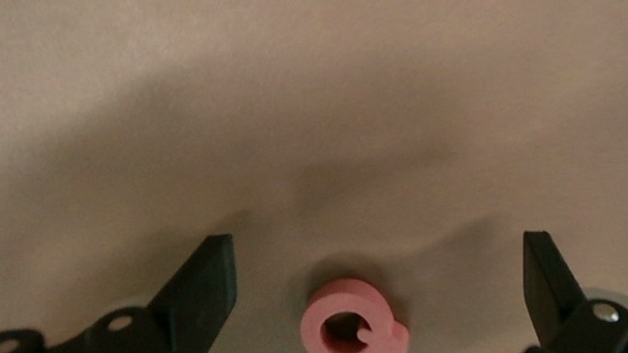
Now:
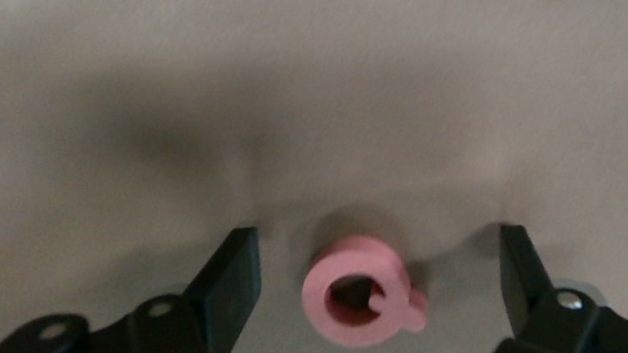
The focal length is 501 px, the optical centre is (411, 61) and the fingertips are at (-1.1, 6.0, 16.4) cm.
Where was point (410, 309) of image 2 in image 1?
[393, 340]
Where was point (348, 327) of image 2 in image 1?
out of view
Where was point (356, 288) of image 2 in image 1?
[346, 323]
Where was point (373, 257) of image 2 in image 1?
[360, 296]
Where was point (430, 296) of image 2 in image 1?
[411, 326]
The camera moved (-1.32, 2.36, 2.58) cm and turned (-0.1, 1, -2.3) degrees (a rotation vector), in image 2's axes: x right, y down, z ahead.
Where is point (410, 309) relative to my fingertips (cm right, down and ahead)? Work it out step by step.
Same point in image 1: (393, 340)
Lens distortion: small
Without the rotation = (393, 340) rotated by (0.1, -1, 2.3) degrees = (373, 338)
Parallax in x = 373 - 410 = -37 px
Pixels from centre = 373 - 411 = -38 px
Depth = (focal length * move right - pixels from centre * move ahead) / parallax = (501 * (-1.32) - (-38) * 2.58) / (-37) = (-661.32 - (-98.04)) / (-37) = -563.28 / (-37) = 15.2 cm
Right of the camera = (x - centre x) * depth / focal length = (410 - 411) * 15.2 / 501 = 0.0 cm
Down from the camera = (y - centre y) * depth / focal length = (309 - 61) * 15.2 / 501 = 7.5 cm
Offset = (right, down, depth) - fingertips = (0.0, 7.5, 15.2) - (-1.1, 6.0, 16.4) = (1.1, 1.5, -1.2) cm
If I closed now, would that point be between the fingertips? maybe
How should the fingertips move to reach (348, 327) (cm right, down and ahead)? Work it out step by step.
Same point in image 1: out of view, so can't triangulate
Depth by eye ≈ 15.5 cm
Right of the camera = (x - centre x) * depth / focal length = (348 - 411) * 15.5 / 501 = -1.9 cm
Down from the camera = (y - centre y) * depth / focal length = (327 - 61) * 15.5 / 501 = 8.2 cm
Offset = (right, down, depth) - fingertips = (-1.9, 8.2, 15.5) - (-1.1, 6.0, 16.4) = (-0.8, 2.2, -0.9) cm
If I closed now, would that point be between the fingertips? no
